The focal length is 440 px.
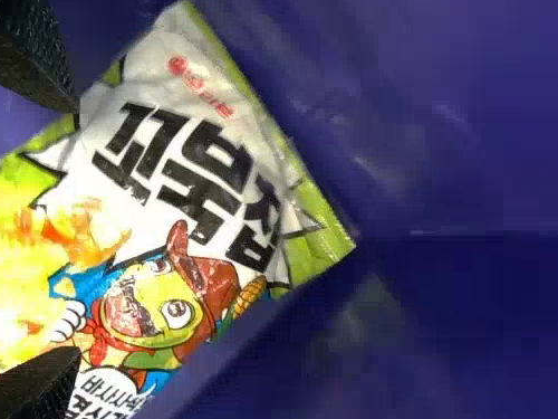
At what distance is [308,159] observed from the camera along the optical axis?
0.26 meters

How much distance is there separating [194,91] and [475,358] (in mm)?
178

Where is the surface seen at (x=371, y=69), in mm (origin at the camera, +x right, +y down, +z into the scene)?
(38, -58, 186)

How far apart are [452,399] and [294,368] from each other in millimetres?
86

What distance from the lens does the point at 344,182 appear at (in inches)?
10.10

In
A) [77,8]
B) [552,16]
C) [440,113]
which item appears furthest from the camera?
[77,8]

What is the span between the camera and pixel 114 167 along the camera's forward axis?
0.21 meters

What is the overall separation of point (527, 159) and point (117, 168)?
6.84 inches

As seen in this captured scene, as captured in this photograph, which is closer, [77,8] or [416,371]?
[416,371]

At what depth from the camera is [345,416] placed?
17.3cm

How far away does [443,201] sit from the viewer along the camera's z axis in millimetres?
209

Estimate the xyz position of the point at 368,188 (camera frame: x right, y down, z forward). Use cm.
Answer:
(4.9, -1.1, 24.4)

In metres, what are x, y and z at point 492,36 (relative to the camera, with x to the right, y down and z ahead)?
(0.066, -0.054, 0.140)

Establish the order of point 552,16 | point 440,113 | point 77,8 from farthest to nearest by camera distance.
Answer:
point 77,8
point 440,113
point 552,16

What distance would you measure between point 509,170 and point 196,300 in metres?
0.14

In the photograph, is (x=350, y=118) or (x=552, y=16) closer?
(x=552, y=16)

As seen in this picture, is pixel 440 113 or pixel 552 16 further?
pixel 440 113

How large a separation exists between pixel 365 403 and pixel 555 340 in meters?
0.07

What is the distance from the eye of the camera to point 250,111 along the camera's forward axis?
0.789 ft

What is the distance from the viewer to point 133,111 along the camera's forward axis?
21.8 cm

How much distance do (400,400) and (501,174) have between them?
95 millimetres

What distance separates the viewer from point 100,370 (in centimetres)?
18.7

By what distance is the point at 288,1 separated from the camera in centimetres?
19.3
